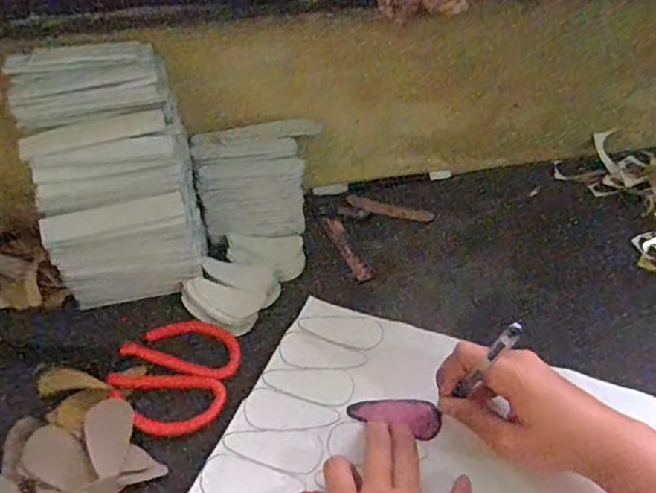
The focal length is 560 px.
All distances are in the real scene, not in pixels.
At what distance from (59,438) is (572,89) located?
54.8 centimetres

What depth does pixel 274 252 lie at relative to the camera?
0.524 metres

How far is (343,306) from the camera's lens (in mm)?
496

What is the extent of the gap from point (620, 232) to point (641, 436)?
240 mm

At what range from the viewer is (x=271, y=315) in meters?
0.485

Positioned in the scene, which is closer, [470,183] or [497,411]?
[497,411]

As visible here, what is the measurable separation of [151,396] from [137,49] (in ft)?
0.876

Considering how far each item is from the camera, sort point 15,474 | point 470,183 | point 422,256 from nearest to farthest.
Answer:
1. point 15,474
2. point 422,256
3. point 470,183

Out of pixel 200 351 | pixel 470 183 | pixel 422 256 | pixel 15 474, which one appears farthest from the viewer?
pixel 470 183

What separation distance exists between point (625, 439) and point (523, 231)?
23.5cm

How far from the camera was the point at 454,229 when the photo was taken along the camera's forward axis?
21.63 inches

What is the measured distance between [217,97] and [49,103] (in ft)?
0.439

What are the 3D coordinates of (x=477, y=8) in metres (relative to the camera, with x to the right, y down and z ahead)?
(0.126, -0.198, 0.473)

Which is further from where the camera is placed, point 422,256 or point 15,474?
point 422,256

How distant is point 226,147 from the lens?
19.97 inches

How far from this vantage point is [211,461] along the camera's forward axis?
0.396 meters

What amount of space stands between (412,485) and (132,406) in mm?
216

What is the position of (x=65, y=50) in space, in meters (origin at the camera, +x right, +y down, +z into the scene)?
(-0.199, -0.149, 0.449)

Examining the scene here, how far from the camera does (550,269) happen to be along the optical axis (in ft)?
1.710

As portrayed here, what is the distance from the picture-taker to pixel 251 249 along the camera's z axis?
0.531m

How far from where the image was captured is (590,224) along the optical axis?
53.6cm

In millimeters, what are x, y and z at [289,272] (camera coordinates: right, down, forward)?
(-34, 24, 505)

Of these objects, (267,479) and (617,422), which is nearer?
(617,422)
